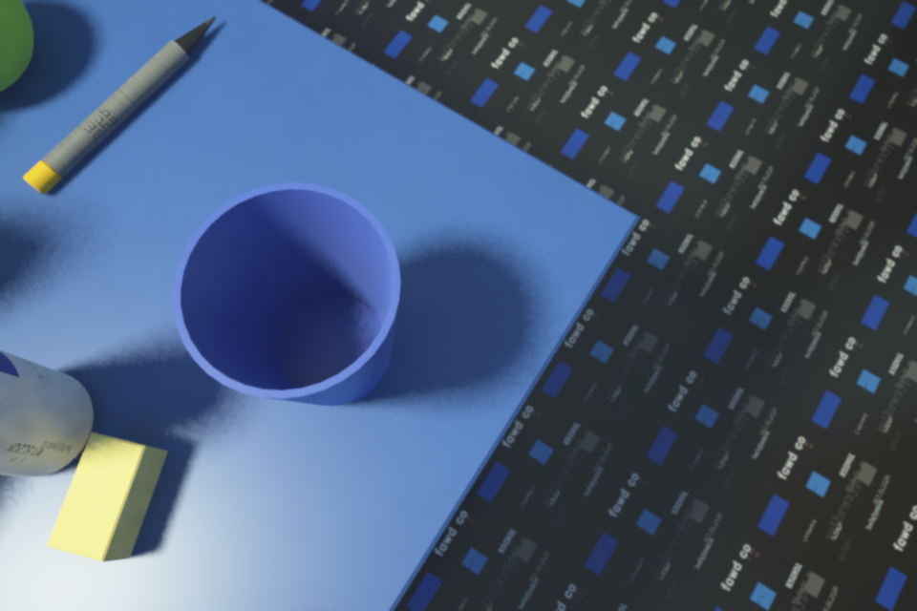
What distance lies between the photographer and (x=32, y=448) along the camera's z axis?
31.4 cm

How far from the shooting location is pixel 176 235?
0.389 m

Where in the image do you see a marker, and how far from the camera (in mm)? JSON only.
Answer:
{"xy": [114, 110], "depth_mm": 398}

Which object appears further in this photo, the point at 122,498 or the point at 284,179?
the point at 284,179

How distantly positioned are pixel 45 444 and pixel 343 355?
14.1cm

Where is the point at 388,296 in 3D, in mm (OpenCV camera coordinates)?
(-31, -4, 308)

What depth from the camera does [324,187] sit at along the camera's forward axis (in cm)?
28.2

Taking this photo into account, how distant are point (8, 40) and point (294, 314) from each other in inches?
8.43

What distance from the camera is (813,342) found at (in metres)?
1.158

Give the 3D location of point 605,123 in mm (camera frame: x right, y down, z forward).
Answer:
(265, -329, 1276)

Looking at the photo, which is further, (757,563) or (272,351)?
(757,563)

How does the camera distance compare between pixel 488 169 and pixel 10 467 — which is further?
pixel 488 169

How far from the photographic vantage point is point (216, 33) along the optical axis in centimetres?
42.7

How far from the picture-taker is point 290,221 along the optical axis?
30.4cm

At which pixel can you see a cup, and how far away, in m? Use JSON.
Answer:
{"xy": [290, 295], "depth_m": 0.358}

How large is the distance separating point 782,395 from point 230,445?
100.6cm

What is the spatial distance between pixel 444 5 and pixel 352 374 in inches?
48.91

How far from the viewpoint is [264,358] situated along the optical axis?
341 mm

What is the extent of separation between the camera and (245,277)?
31.7cm
